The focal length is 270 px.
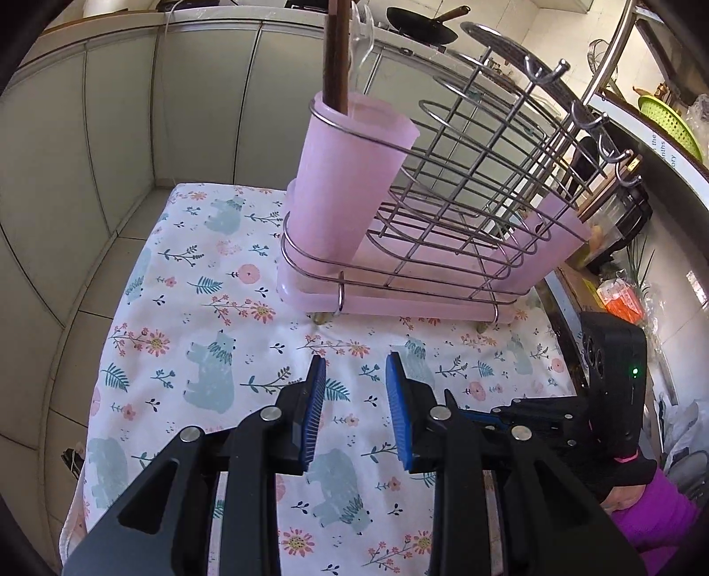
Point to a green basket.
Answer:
[670,124]

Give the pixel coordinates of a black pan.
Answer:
[421,26]

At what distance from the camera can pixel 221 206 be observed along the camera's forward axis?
0.266 meters

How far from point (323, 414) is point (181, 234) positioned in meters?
0.212

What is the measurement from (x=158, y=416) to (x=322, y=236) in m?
0.171

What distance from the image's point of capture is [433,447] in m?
0.069

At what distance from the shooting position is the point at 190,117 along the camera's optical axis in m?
0.693

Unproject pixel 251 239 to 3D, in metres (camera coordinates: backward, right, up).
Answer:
(-0.257, -0.104, 0.053)

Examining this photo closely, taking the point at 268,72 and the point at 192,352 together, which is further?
the point at 268,72

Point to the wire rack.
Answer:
(465, 185)

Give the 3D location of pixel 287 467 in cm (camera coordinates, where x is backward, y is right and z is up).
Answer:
(-6.5, -1.9, -5.0)

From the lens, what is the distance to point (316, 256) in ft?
0.631

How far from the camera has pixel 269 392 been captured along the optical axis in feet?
0.596

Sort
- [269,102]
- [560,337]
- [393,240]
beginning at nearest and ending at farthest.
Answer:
[393,240] < [560,337] < [269,102]

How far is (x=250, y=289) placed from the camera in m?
0.228

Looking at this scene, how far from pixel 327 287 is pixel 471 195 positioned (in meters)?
1.098

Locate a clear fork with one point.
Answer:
(361,40)

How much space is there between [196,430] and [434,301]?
0.715 feet

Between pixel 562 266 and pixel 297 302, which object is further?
pixel 562 266

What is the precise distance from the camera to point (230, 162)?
882 millimetres

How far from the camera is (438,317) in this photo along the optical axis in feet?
0.814
